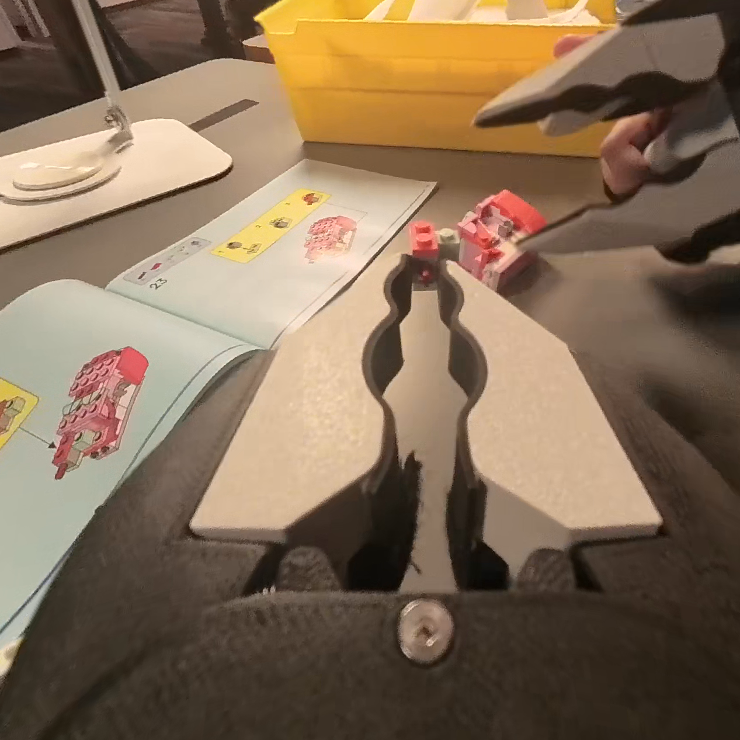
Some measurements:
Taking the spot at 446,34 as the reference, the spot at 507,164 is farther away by 56 millimeters.
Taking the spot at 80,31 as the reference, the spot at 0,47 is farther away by 889 millimeters.
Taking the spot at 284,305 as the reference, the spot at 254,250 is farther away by 41 millimeters.
